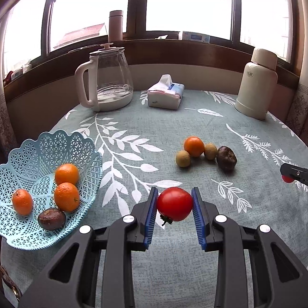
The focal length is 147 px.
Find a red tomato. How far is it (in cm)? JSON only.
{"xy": [174, 203], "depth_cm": 10.2}
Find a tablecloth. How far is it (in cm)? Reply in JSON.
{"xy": [152, 123], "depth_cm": 33.1}
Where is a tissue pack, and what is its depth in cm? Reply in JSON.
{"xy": [166, 95], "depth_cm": 38.7}
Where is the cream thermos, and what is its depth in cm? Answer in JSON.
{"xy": [257, 84], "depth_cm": 36.7}
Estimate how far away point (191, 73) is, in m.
0.579
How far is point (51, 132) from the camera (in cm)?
28.5
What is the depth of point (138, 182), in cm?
21.4
